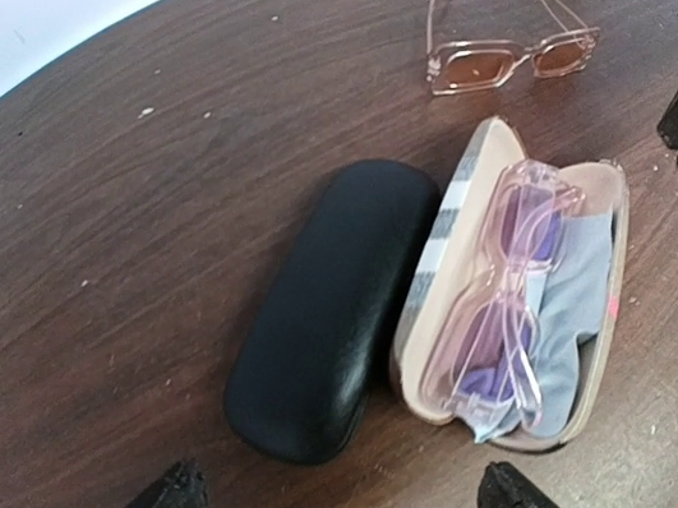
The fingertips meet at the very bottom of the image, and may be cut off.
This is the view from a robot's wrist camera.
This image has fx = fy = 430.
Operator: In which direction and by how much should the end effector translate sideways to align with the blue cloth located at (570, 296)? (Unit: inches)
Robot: 4.3 right
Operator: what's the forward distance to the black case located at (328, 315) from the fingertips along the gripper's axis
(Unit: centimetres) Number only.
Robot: 9.8
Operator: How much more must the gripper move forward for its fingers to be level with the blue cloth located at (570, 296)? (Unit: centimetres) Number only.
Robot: 10.1
